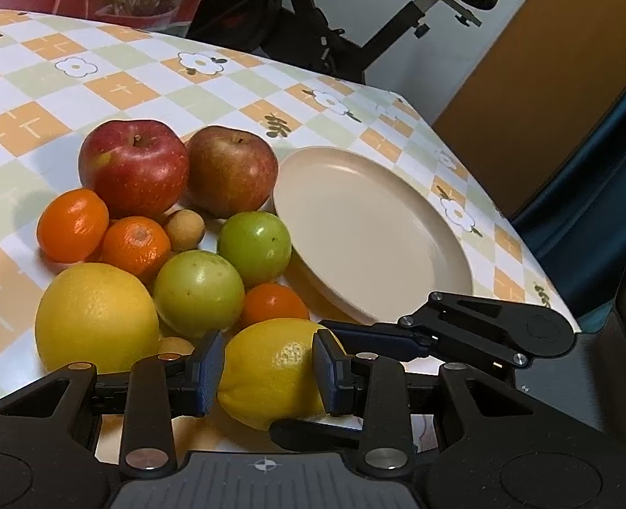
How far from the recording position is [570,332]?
18.6cm

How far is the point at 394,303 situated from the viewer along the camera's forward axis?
0.31 m

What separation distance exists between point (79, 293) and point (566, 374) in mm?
223

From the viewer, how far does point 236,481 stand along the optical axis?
5.4 cm

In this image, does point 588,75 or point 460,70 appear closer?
point 588,75

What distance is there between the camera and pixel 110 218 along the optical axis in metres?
0.21

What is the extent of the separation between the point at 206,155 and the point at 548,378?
23.2cm

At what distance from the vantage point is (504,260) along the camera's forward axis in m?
0.48

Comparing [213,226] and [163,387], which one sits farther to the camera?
[213,226]

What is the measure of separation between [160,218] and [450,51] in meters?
1.45

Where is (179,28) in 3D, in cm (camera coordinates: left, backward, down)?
(44.5, -119.9, -78.6)

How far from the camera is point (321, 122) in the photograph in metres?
0.47

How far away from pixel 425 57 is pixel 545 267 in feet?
3.12

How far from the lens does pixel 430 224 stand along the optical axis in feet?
1.30

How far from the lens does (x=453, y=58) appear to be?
133.9 centimetres

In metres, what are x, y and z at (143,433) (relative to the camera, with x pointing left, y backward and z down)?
(0.030, -0.065, 0.033)

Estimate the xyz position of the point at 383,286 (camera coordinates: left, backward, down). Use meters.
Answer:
(-0.056, -0.320, 0.025)

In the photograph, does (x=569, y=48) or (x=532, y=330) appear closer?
(x=532, y=330)

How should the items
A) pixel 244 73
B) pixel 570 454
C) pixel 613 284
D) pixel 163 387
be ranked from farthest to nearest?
pixel 613 284, pixel 244 73, pixel 163 387, pixel 570 454

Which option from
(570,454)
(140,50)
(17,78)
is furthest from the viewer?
(140,50)

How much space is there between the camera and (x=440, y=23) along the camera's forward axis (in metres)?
1.28

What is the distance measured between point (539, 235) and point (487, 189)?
184 millimetres

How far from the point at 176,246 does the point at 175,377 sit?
143 millimetres
